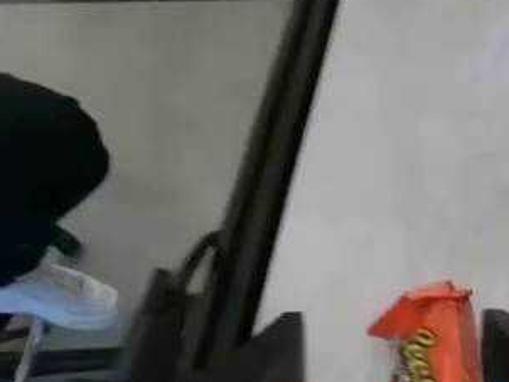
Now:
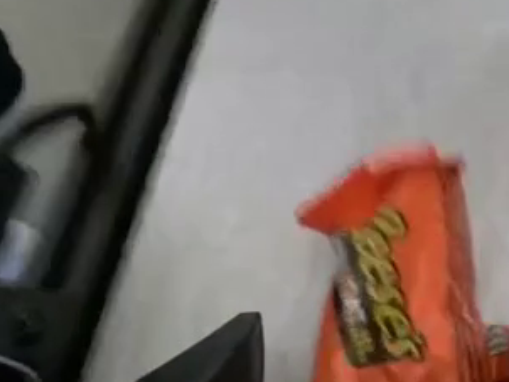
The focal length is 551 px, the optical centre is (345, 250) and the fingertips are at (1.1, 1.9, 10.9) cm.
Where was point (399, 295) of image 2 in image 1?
out of view
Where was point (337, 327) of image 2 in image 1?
out of view
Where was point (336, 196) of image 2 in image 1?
[390, 315]
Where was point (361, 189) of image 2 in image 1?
[406, 311]
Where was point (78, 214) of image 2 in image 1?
[214, 315]
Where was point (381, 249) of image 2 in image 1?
[420, 354]
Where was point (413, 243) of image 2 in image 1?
[441, 349]
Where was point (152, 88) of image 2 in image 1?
[258, 231]
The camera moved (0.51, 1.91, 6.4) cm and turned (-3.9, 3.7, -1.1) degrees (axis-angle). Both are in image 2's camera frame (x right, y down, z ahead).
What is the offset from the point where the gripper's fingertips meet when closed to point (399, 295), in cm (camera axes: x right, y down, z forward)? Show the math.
In image 1: out of view, so can't triangulate
Depth ≈ 9.1 cm
Right of the camera = (x - centre x) × depth / focal length = (399 - 345) × 9.1 / 551 = 0.9 cm
Down from the camera = (y - centre y) × depth / focal length = (295 - 250) × 9.1 / 551 = 0.7 cm
From the fingertips = (right, down, depth) - fingertips = (0.9, 0.7, 9.1) - (1.1, 1.9, 10.9) = (-0.2, -1.2, -1.8) cm
Between the fingers? maybe
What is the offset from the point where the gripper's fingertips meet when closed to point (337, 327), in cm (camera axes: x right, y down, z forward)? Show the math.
In image 1: out of view, so can't triangulate
Depth ≈ 9.1 cm
Right of the camera = (x - centre x) × depth / focal length = (337 - 345) × 9.1 / 551 = -0.1 cm
Down from the camera = (y - centre y) × depth / focal length = (327 - 250) × 9.1 / 551 = 1.3 cm
From the fingertips = (right, down, depth) - fingertips = (-0.1, 1.3, 9.1) - (1.1, 1.9, 10.9) = (-1.2, -0.6, -1.8) cm
Between the fingers? maybe
